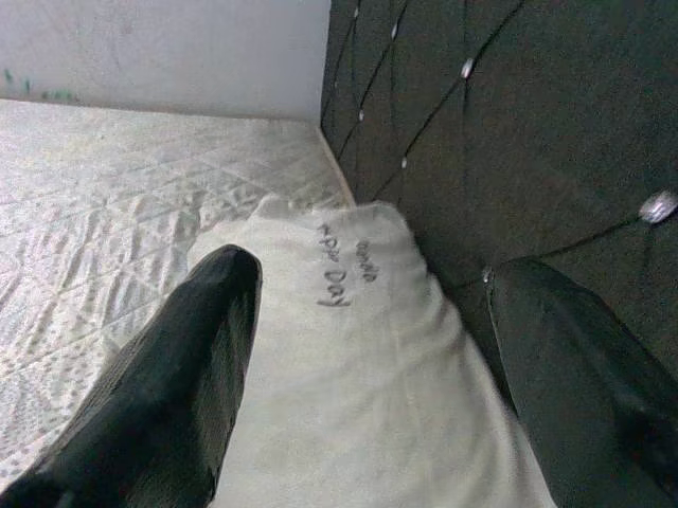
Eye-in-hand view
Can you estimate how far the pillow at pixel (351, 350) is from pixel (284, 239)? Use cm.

about 19.5cm

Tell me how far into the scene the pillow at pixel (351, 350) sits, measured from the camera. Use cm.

about 38.3cm

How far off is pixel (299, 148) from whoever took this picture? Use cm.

about 118.3cm

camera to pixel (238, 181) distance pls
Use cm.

about 98.7cm

